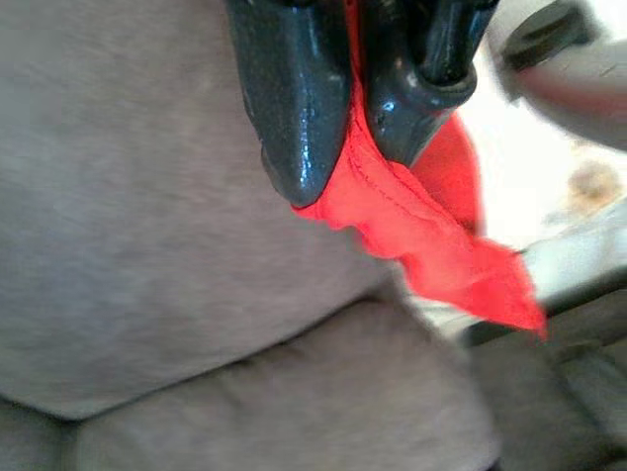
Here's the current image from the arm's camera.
> depth of pixel (270, 336)
Give it in cm.
Looks like 47.2cm.
> please estimate depth for pixel (191, 124)
Give it in cm.
Depth: 31.9cm.
> How far away from the viewer does pixel (167, 230) sit, in cm?
It's roughly 35.6cm from the lens.
> Does pixel (560, 121) sit beyond the 43cm mark from the camera?
Nope.
> Estimate the distance from the camera to pixel (318, 150). Give it in cm.
It's roughly 6.4cm from the lens.
> Identify whichever of pixel (315, 455) and pixel (107, 90) lies farther from the camera.
Pixel (315, 455), it's more distant.
> Can you measure pixel (107, 90) to pixel (560, 121), in cm?
I get 37.8cm.
